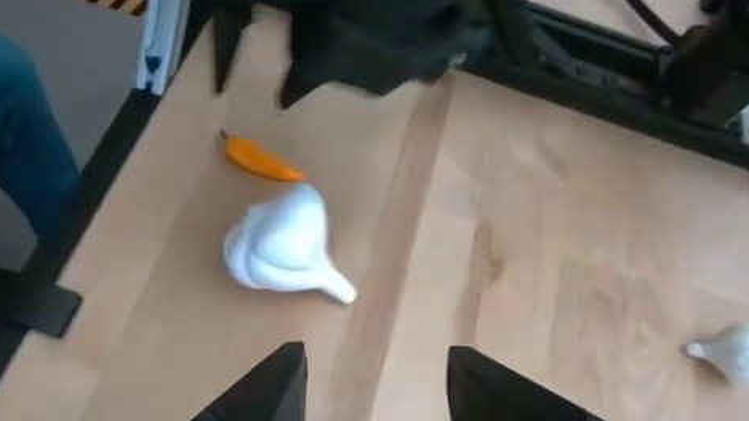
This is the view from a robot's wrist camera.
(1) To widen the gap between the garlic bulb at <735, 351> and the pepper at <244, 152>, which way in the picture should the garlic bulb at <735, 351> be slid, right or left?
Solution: right
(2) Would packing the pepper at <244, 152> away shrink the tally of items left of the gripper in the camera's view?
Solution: yes
